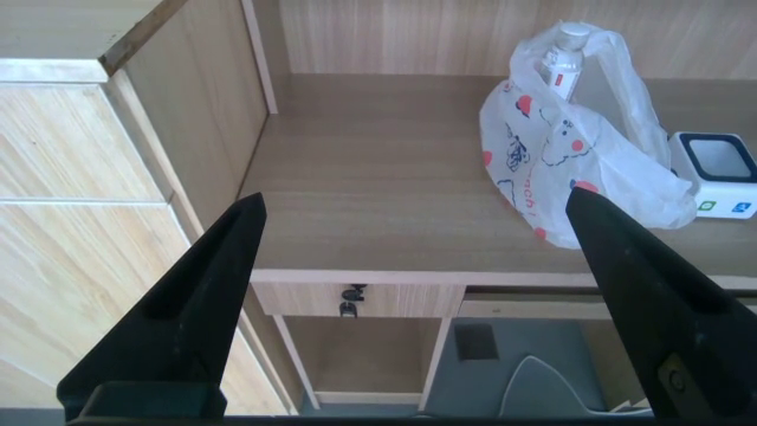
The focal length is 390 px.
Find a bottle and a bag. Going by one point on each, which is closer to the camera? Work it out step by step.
Bottle: pixel (561, 64), depth ≈ 49.0 cm
Bag: pixel (556, 148), depth ≈ 41.1 cm
Compare the depths: 41.1 < 49.0
Closer to the camera: bag
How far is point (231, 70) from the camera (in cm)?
50.4
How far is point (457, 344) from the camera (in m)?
1.100
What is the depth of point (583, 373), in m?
1.054
